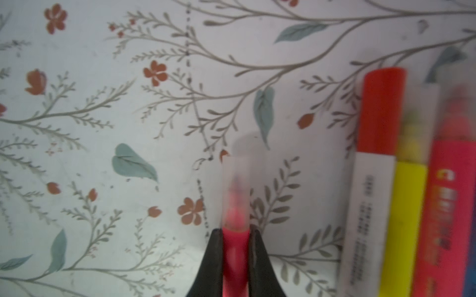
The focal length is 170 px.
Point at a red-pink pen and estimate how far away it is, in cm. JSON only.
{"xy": [235, 214], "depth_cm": 9.4}
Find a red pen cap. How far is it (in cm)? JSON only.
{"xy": [384, 82], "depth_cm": 7.9}
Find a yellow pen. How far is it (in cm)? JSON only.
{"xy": [420, 103], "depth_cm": 8.8}
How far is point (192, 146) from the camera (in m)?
0.100
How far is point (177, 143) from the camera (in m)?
0.101
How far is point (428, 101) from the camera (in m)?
0.087
